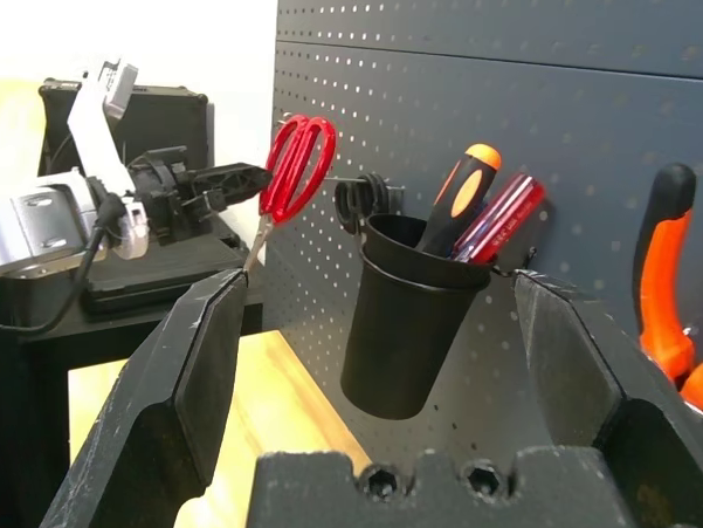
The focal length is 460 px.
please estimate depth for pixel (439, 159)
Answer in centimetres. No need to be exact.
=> around 36 centimetres
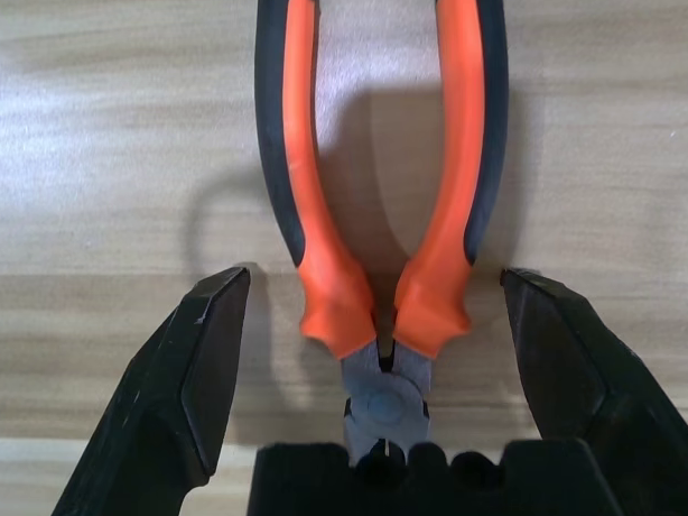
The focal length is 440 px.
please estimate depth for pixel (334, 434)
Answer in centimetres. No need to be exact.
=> around 14 centimetres
